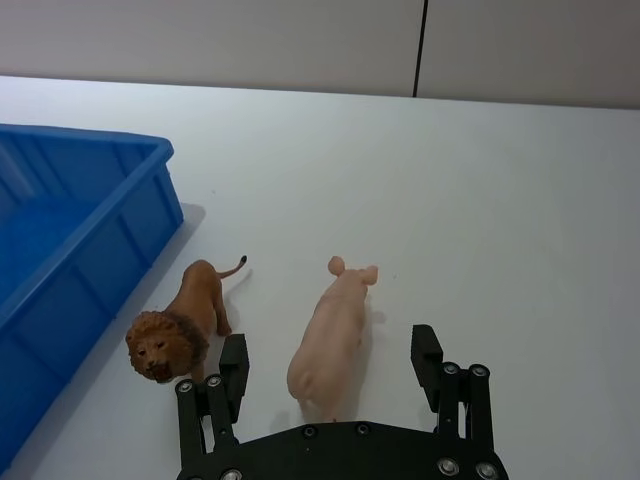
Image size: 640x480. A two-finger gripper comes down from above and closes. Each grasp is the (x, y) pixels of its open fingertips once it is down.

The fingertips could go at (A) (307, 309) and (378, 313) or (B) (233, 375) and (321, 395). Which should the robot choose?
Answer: A

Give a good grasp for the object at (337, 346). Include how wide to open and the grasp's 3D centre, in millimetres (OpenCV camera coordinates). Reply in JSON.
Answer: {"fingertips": [[299, 326], [380, 349]], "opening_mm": 51, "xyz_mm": [12, 59, 239]}

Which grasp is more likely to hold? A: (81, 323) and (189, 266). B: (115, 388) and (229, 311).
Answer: B

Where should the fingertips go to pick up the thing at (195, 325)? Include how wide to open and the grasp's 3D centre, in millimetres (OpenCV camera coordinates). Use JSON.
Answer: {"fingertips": [[161, 403], [197, 259]], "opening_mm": 90, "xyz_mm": [-74, 44, 214]}

